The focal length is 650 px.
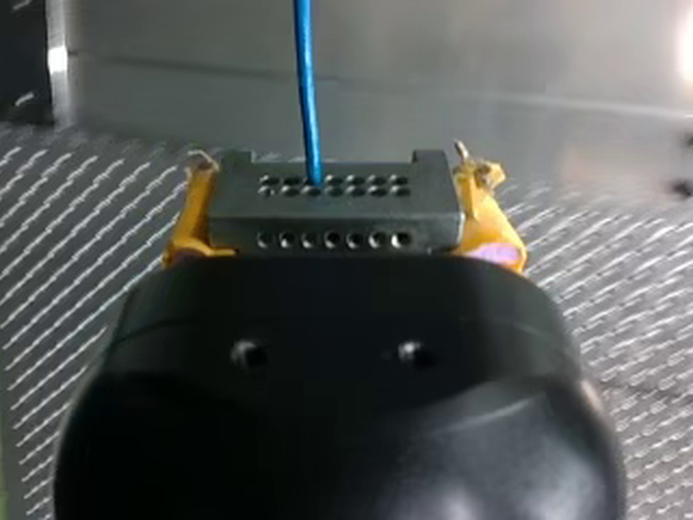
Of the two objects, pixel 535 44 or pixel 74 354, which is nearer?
pixel 535 44

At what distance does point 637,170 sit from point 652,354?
0.441ft

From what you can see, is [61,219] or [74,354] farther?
[74,354]

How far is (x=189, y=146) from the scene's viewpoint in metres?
0.448

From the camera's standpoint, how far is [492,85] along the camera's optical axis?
409 millimetres

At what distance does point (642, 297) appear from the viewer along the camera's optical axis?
451 millimetres

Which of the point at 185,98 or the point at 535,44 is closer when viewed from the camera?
the point at 535,44

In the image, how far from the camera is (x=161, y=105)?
439mm

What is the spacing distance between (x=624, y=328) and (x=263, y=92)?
0.295 meters

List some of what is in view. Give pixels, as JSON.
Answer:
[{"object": "grey pin-holed connector block", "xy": [330, 196]}]

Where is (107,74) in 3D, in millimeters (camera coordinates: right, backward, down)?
(-163, -436, -126)

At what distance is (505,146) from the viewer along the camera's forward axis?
0.422 m

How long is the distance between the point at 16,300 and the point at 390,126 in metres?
0.333

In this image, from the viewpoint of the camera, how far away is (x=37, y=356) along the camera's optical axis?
0.535 m

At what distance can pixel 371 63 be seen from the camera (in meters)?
0.412

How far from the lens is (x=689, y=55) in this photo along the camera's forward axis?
38.9 cm

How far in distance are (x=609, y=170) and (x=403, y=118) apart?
0.133 meters

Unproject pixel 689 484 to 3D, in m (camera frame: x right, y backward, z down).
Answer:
(0.257, -0.502, 0.169)
